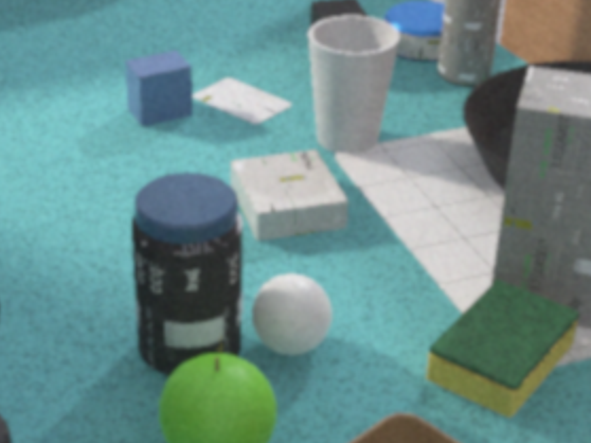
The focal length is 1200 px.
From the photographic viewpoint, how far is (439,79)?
48.51 inches

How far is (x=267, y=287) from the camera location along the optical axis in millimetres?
847

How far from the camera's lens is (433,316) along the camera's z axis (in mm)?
909

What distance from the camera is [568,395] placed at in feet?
2.764

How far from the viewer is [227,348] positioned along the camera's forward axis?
833mm

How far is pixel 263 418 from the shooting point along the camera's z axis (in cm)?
74.0

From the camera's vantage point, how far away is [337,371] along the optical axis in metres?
0.853

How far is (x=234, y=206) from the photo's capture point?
2.581 ft
